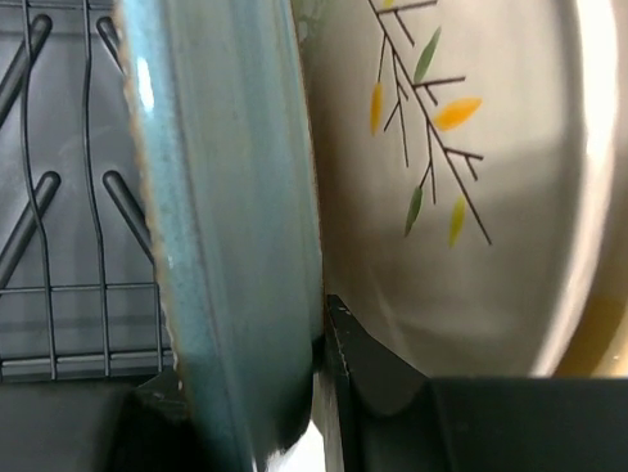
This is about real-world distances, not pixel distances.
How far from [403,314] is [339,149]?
62 millimetres

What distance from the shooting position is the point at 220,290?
0.07 m

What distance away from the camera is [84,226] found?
264 millimetres

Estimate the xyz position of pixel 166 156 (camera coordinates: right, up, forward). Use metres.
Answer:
(-0.018, 0.010, 0.060)

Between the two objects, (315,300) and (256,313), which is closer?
(256,313)

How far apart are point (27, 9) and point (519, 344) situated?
267 mm

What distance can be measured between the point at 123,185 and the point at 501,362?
0.721 feet

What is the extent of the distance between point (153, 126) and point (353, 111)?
11.2 cm

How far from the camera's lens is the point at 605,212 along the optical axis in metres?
0.09

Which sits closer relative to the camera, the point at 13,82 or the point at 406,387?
the point at 406,387

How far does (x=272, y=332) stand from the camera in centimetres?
8.6

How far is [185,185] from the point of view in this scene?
0.06m

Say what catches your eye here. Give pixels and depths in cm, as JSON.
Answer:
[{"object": "upright teal plate", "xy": [221, 183], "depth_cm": 7.0}, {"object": "cream leaf-motif plate", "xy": [465, 144], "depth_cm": 11.5}]

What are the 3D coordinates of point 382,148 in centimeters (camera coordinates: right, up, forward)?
(2.0, 2.6, 14.9)

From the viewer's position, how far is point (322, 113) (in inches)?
7.33

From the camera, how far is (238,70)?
0.250 ft

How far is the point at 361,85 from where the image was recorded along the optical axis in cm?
15.9

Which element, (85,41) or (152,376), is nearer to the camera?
(85,41)
